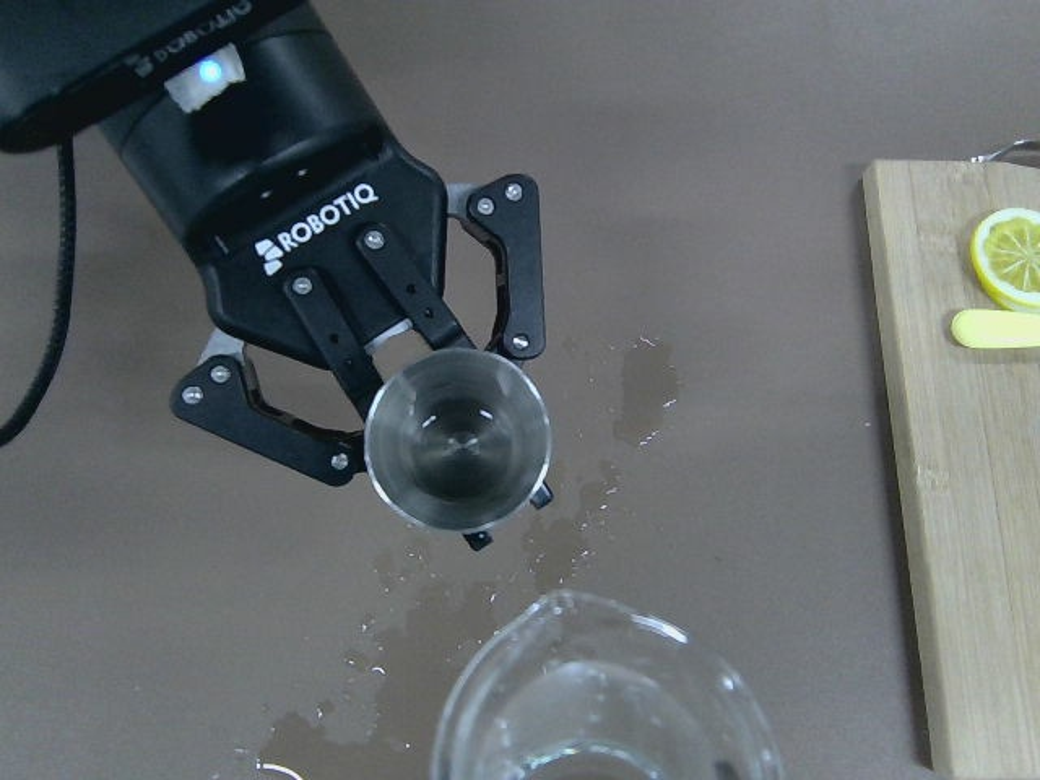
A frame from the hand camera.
**Question:** Can I get the width of the cup at 457,429? Give it in cm. Round it.
**Answer:** 5 cm

**Question:** What's the camera's distance to the cup at 457,429? Give it in cm. Round it.
**Answer:** 22 cm

